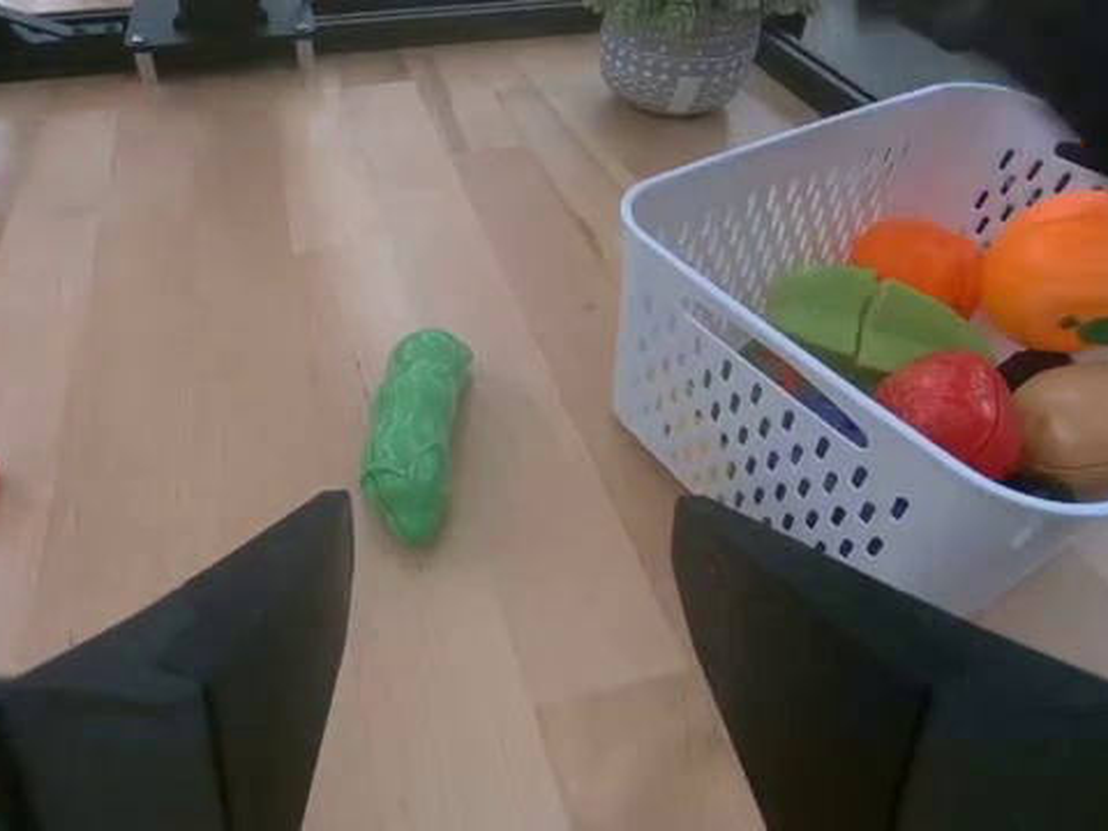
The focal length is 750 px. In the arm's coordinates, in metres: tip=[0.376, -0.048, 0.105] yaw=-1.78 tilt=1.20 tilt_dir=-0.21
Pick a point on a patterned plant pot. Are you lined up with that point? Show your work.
Patterned plant pot: at (675, 72)
Going straight down, the gripper lands: below the image
Error right in the image ≈ 0.121 m
Error up in the image ≈ 0.385 m
Image right, in the arm's axes = (cos(yaw), sin(yaw)) = (cos(-1.78), sin(-1.78)) = (-0.208, -0.978)
Image up, in the arm's axes = (-sin(yaw), cos(yaw)) = (0.978, -0.208)
Move = error right × image right + error up × image up = 0.121 × (-0.208, -0.978) + 0.385 × (0.978, -0.208) = (0.351, -0.198) m
Goal = tip + move = (0.376, -0.048) + (0.351, -0.198) = (0.727, -0.246) m
Length of the move = √(0.351² + (-0.198)²) = 0.403 m
Lined up (within 0.02 m)? 0.403 ≥ 0.02, so no
